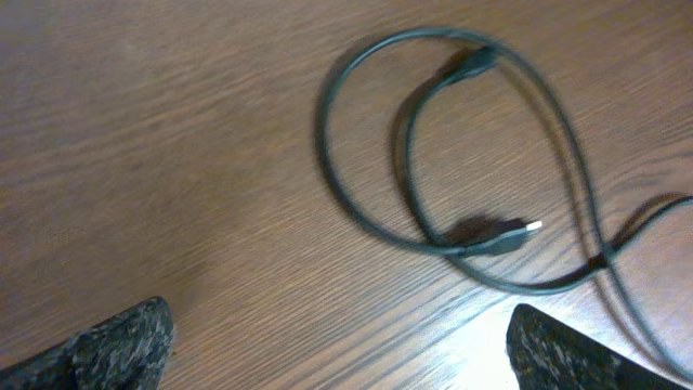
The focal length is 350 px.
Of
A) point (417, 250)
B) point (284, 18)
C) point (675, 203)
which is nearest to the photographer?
point (417, 250)

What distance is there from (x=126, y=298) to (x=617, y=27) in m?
0.401

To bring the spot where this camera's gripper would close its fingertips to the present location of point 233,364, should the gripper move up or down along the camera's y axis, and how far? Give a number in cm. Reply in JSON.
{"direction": "down", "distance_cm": 4.6}

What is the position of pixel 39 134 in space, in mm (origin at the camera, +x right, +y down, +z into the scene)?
(-150, -30, 170)

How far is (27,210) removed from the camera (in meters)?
0.161

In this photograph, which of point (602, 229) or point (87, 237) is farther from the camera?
point (602, 229)

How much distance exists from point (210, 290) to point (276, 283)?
32 millimetres

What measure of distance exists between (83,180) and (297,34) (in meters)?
0.143

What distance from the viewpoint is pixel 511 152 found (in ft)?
0.764

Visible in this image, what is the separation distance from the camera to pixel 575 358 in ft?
0.233

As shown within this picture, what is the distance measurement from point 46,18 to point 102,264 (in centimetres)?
13.5

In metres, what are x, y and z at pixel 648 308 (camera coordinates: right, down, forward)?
(0.197, 0.074, 0.228)

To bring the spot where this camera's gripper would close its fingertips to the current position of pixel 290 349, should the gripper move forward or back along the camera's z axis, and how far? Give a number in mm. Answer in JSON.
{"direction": "forward", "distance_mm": 77}

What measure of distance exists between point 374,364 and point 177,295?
0.103 meters

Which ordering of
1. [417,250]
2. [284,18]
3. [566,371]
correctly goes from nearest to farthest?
[566,371]
[417,250]
[284,18]

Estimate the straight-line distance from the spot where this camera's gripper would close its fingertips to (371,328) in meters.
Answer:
0.096

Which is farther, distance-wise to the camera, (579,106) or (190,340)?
(579,106)

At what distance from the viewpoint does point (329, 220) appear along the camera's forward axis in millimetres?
193

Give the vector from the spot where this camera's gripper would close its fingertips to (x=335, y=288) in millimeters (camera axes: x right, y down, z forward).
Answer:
(-5, 15, 89)

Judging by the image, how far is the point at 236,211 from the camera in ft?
0.598

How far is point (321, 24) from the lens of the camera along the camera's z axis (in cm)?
22.3

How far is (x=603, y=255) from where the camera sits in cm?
22.0

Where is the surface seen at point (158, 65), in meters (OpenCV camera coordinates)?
(-0.104, -0.072, 0.192)

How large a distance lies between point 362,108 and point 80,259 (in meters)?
0.165

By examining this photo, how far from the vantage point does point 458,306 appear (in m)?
0.197

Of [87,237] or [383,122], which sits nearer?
[87,237]

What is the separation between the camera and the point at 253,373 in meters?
0.166
